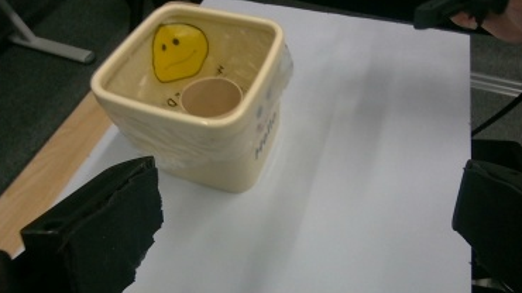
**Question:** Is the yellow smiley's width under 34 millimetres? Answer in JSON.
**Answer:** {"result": false}

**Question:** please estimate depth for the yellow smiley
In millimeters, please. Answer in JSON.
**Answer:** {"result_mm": 374}

